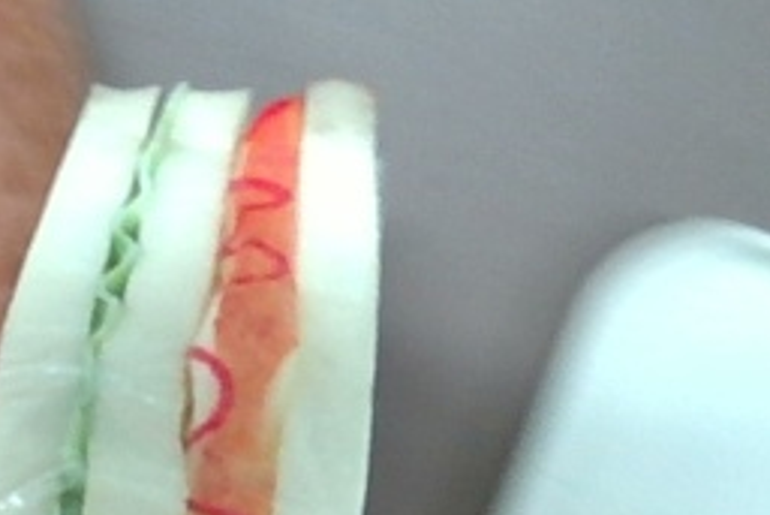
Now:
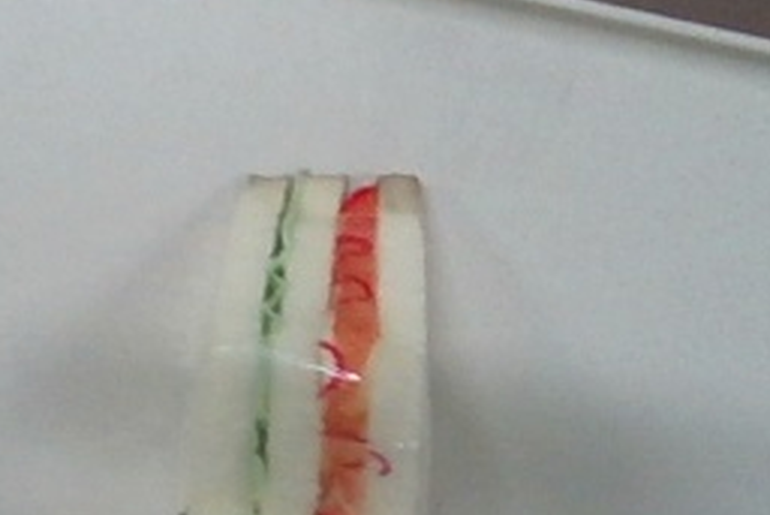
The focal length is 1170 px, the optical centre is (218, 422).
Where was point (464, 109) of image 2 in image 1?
out of view
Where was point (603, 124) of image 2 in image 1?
out of view
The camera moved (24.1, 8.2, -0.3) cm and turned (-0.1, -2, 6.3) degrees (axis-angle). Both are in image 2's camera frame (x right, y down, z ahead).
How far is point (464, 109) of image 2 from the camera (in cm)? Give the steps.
In image 1: out of view, so can't triangulate
Depth by eye ≈ 29.9 cm
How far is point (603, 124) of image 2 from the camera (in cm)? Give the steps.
In image 1: out of view, so can't triangulate
Depth by eye ≈ 29.8 cm
